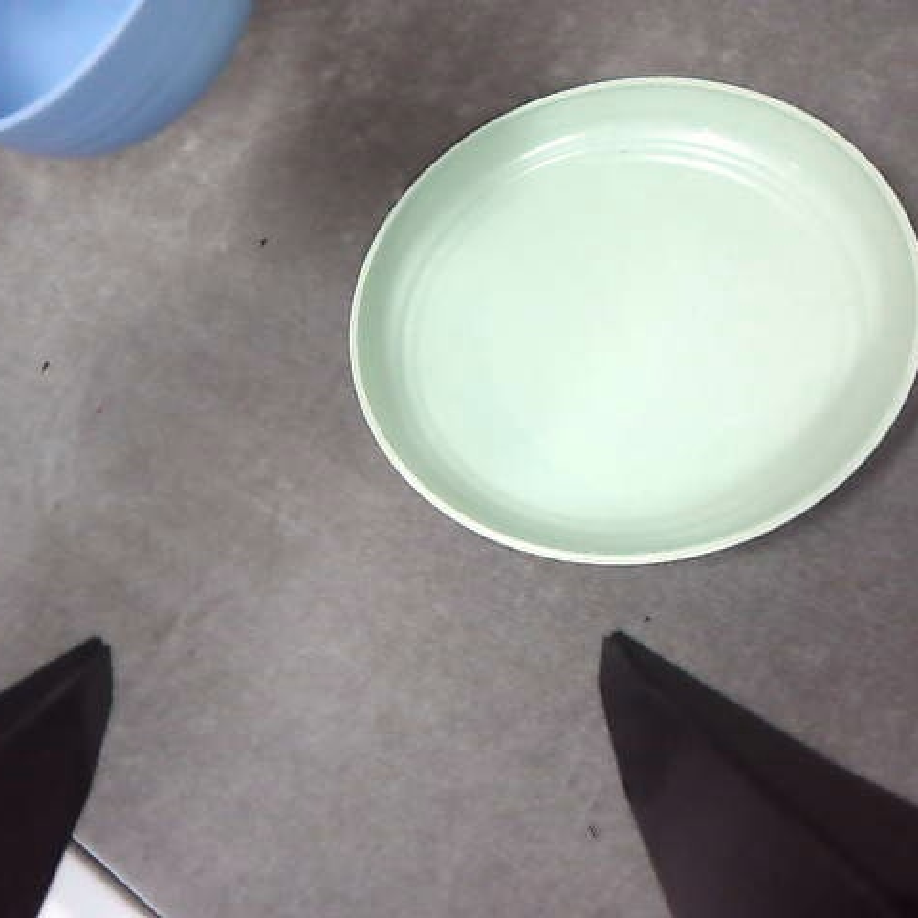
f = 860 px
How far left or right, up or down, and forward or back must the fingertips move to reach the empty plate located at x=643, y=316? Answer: 11.1 cm to the right, then 0.2 cm up, then 22.7 cm forward
